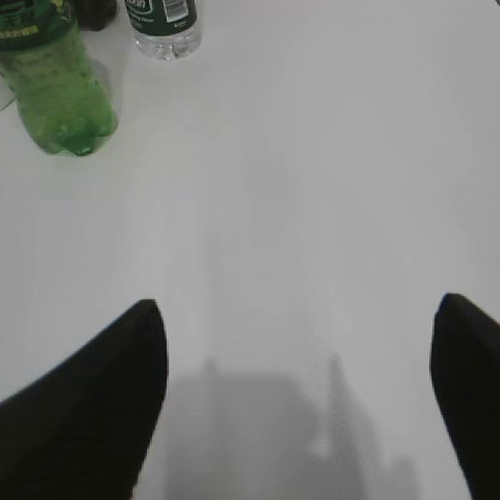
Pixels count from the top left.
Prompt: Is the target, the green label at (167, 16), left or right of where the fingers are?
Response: Left

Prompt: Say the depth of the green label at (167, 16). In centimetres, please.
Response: 39.5 cm

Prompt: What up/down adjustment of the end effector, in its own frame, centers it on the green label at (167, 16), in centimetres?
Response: Up: 6.0 cm

